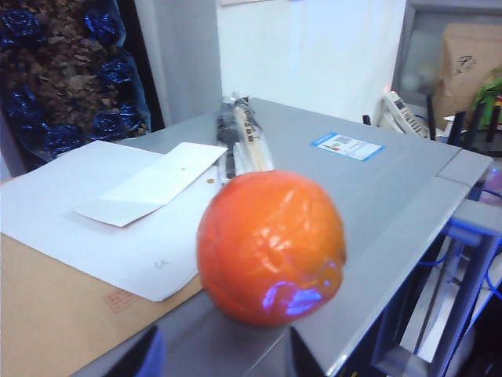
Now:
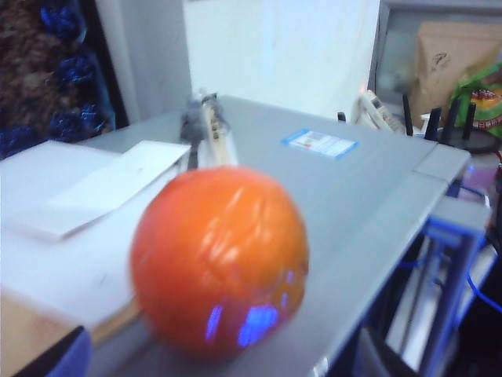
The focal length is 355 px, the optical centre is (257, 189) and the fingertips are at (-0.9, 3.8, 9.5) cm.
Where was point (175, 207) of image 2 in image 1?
[236, 205]
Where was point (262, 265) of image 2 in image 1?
[310, 254]
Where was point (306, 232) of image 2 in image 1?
[344, 229]
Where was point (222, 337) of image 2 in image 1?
[274, 310]
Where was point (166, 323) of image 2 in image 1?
[229, 298]
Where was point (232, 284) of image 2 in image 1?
[286, 270]
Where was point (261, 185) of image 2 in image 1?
[308, 188]
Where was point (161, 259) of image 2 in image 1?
[225, 247]
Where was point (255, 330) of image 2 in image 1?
[301, 307]
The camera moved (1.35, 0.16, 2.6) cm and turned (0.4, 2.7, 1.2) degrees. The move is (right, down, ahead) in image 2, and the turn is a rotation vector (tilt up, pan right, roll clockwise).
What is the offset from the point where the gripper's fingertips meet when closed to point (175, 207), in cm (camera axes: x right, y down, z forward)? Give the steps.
In image 1: (236, 205)
Lens distortion: small
Corrected for the turn = (236, 205) rotated by (-0.4, -2.7, -1.2) degrees = (220, 208)
Disparity in x = 220 − 175 = 45 px
Pixels from centre = 220 − 257 = -37 px
Depth = (focal length × move right − pixels from centre × move ahead) ÷ disparity = (355 × 1.35 − (-37) × 2.6) ÷ 45 = (479.25 − (-96.2)) ÷ 45 = 575.45 ÷ 45 = 12.8 cm
Right of the camera = (x − centre x) × depth ÷ focal length = (175 − 257) × 12.8 ÷ 355 = -3.0 cm
Down from the camera = (y − centre y) × depth ÷ focal length = (207 − 189) × 12.8 ÷ 355 = 0.6 cm
Offset = (right, down, depth) − fingertips = (-3.0, 0.6, 12.8) − (-0.9, 3.8, 9.5) = (-2.1, -3.2, 3.3) cm
Would the fingertips close on that exact spot? no
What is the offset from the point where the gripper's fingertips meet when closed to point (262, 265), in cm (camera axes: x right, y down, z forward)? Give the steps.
In image 1: (310, 254)
Lens distortion: small
Corrected for the turn = (310, 254) rotated by (-0.4, -2.7, -1.2) degrees = (294, 255)
Disparity in x = 294 − 262 = 32 px
Pixels from centre = 294 − 257 = 37 px
Depth = (focal length × move right − pixels from centre × move ahead) ÷ disparity = (355 × 1.35 − 37 × 2.6) ÷ 32 = (479.25 − 96.2) ÷ 32 = 383.05 ÷ 32 = 12.0 cm
Right of the camera = (x − centre x) × depth ÷ focal length = (262 − 257) × 12.0 ÷ 355 = 0.2 cm
Down from the camera = (y − centre y) × depth ÷ focal length = (265 − 189) × 12.0 ÷ 355 = 2.6 cm
Offset = (right, down, depth) − fingertips = (0.2, 2.6, 12.0) − (-0.9, 3.8, 9.5) = (1.1, -1.2, 2.5) cm
Would the fingertips close on that exact spot? no
